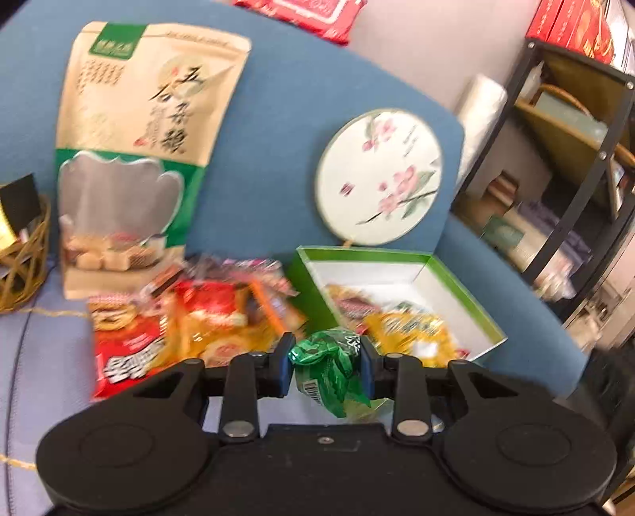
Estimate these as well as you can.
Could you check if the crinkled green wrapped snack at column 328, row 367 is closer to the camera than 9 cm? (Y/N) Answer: N
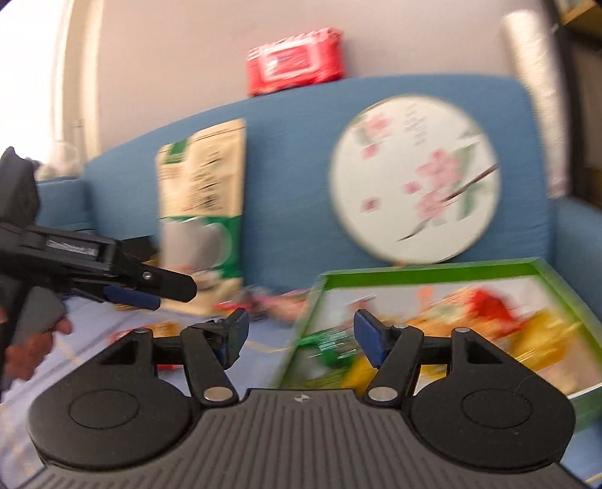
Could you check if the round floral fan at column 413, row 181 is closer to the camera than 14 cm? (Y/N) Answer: N
